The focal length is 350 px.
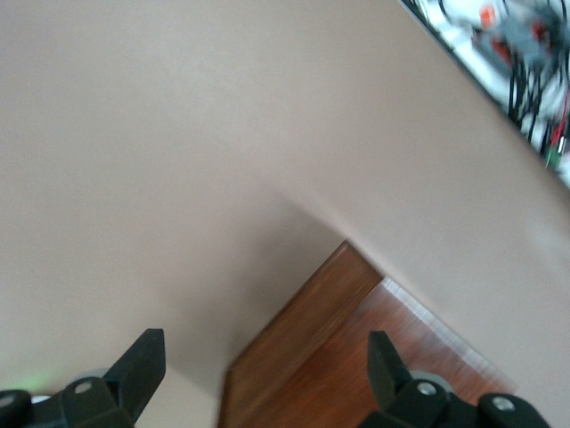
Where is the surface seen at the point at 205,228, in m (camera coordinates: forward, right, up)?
(0.618, -0.148, -0.019)

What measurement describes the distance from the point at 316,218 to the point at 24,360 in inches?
23.71

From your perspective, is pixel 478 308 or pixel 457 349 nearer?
pixel 457 349

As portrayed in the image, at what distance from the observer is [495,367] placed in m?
0.704

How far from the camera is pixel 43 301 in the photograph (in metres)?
0.621

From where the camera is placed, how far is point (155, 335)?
0.143m

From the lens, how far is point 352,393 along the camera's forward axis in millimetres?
452

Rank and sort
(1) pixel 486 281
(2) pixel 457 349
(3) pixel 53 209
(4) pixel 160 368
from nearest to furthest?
1. (4) pixel 160 368
2. (2) pixel 457 349
3. (3) pixel 53 209
4. (1) pixel 486 281

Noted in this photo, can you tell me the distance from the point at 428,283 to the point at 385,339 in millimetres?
566

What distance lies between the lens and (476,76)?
2.007ft

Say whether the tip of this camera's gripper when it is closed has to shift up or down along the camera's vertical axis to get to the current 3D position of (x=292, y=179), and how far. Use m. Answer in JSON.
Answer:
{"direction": "up", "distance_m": 0.130}

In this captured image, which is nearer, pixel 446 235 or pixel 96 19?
pixel 96 19

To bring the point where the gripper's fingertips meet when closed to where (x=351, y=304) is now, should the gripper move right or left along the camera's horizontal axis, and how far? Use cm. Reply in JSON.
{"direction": "right", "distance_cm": 9.3}

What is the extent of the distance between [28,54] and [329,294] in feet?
2.027

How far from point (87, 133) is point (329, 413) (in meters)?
0.578

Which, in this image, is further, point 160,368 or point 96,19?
point 96,19

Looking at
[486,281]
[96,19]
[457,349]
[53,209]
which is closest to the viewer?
[457,349]

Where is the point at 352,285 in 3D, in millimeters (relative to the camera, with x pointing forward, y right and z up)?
(489, 91, -96)

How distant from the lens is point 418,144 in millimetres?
619

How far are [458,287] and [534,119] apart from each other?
13.38 inches

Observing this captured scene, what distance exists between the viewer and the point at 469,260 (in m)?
0.661

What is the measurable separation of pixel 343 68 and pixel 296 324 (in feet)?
1.428

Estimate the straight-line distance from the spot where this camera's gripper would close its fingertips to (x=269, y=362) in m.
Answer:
0.400

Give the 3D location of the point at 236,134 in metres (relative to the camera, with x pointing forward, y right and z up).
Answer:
(0.596, -0.089, 0.144)

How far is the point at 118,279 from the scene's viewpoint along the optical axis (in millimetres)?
623

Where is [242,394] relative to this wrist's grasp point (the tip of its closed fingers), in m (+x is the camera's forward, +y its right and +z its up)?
(0.358, -0.058, -0.206)

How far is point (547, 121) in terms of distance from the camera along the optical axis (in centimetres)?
62.8
